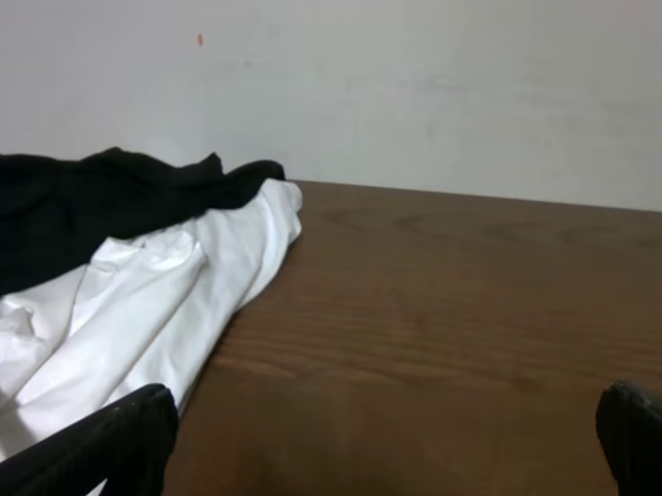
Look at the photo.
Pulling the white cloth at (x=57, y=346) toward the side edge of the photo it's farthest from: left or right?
right
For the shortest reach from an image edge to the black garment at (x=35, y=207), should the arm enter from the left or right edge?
left
